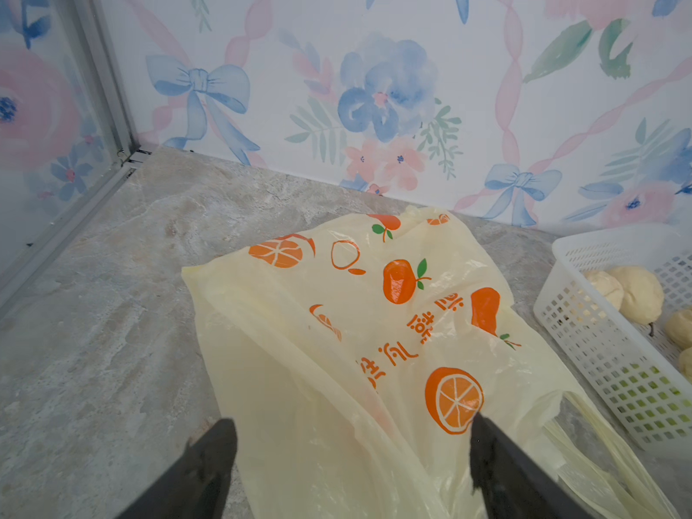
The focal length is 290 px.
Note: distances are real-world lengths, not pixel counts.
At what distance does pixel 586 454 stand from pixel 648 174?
0.510 m

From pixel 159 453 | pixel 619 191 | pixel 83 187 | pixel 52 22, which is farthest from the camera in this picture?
pixel 619 191

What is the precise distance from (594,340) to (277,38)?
0.538m

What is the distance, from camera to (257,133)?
48.6cm

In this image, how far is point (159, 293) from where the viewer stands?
0.314 m

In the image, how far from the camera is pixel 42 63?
0.349m

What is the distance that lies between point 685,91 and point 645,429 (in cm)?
47.9

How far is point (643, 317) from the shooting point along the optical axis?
41.8 centimetres

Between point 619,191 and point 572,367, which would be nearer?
point 572,367

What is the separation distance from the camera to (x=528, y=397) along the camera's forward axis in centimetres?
25.0

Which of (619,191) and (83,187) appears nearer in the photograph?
(83,187)

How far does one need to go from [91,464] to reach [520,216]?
2.294 feet

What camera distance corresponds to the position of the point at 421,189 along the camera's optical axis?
55.4cm

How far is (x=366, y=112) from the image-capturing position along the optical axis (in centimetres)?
46.3

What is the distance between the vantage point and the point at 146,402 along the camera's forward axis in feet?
0.820

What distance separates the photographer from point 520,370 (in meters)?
0.261

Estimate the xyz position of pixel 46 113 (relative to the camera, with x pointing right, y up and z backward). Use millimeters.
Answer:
(-358, 164, -362)

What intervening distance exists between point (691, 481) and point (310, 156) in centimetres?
63.1

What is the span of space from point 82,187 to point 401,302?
47.3 cm

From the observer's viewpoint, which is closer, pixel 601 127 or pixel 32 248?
pixel 32 248

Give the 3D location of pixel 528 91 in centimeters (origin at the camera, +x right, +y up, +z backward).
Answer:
(28.4, 24.3, -44.3)

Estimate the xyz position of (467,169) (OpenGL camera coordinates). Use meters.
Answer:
(0.223, 0.154, -0.528)

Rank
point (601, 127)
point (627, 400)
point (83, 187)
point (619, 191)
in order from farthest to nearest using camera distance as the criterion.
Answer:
point (619, 191) → point (601, 127) → point (83, 187) → point (627, 400)
